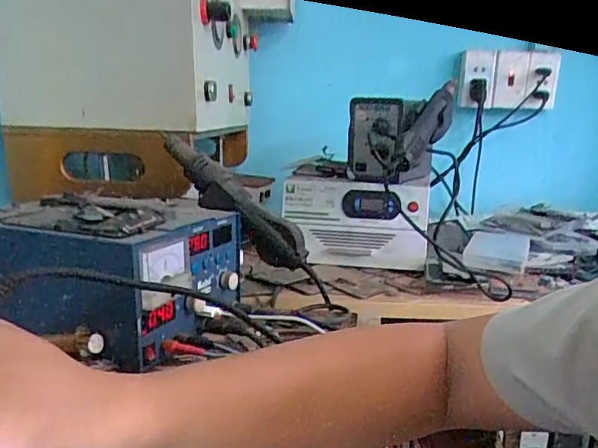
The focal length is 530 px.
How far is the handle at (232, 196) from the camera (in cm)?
65.6
